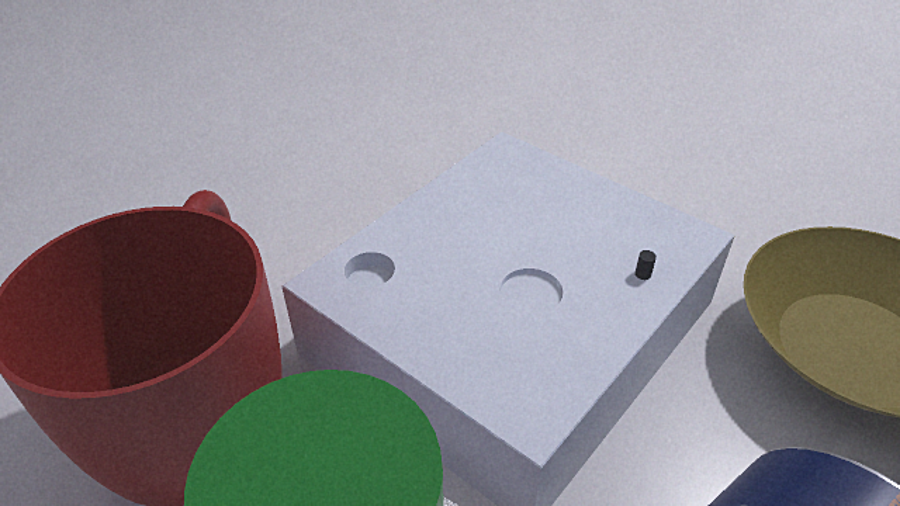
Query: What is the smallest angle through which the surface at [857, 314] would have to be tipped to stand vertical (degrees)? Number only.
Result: 90
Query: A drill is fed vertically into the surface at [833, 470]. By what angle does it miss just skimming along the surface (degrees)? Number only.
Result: 62
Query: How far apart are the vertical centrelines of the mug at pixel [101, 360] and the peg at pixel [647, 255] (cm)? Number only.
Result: 19
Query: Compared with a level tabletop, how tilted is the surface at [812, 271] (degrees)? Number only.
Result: 46
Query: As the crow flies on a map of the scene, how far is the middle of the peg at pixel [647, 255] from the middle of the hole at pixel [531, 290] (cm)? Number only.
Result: 5
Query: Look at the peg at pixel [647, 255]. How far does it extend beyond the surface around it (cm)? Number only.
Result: 1
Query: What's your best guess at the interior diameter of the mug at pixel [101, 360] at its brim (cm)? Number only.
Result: 8
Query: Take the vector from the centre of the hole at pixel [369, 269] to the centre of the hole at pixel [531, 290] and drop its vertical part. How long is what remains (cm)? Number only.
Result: 7
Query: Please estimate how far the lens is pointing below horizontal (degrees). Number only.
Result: 43
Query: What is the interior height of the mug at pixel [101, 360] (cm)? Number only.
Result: 8
